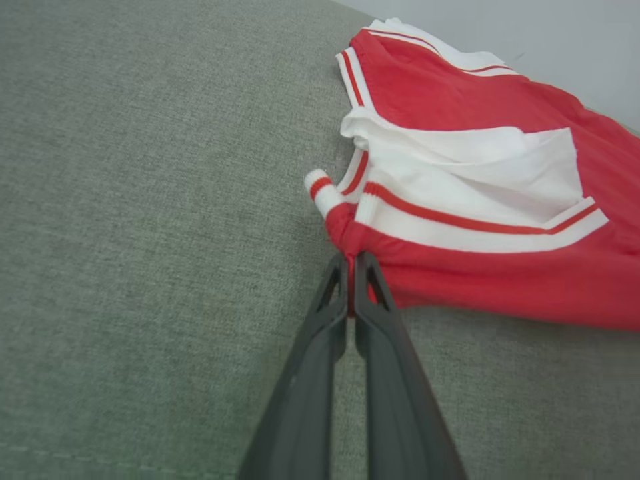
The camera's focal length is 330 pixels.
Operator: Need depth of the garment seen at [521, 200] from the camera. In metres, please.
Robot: 0.147 metres
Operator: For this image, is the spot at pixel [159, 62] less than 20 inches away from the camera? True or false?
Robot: true
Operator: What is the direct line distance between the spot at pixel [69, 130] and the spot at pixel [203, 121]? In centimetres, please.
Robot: 5.2 centimetres
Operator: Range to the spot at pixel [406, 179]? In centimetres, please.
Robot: 13.9 centimetres
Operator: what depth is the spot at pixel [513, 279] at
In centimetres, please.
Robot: 12.9 centimetres
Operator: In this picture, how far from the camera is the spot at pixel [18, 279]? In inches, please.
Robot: 4.1 inches
